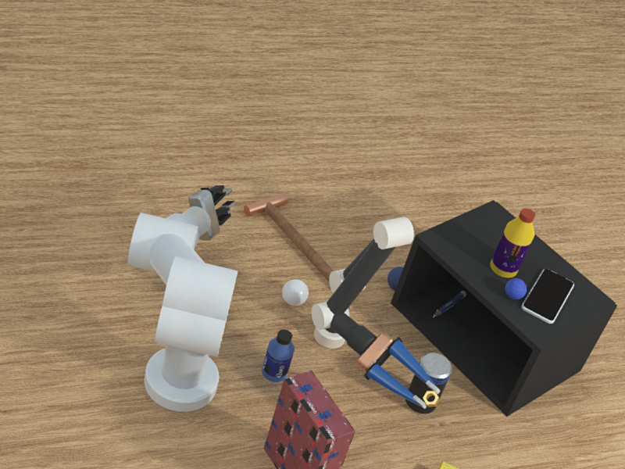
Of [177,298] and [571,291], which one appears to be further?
[571,291]

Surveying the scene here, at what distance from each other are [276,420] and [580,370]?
77.2 centimetres

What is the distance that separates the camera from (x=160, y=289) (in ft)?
7.85

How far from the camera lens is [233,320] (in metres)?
2.37

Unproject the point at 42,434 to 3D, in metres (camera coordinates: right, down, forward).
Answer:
(-0.495, 0.368, 2.064)

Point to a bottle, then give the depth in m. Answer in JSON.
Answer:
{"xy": [513, 245], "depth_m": 2.274}

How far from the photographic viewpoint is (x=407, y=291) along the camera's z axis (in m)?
2.49

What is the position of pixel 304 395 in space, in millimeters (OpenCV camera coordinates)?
(-15, 286, 1990)

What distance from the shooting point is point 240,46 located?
10.305 feet

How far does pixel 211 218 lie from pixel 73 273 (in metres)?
0.31

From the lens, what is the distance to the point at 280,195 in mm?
2664

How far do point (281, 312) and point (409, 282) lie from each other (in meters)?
0.29

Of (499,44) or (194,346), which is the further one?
(499,44)

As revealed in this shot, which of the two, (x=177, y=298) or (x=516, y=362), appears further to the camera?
(x=516, y=362)

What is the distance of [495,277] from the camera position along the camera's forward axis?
2325 millimetres

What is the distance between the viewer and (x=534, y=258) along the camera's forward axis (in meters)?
2.40

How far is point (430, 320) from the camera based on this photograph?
2.47 metres

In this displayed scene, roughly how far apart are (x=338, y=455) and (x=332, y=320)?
300 millimetres
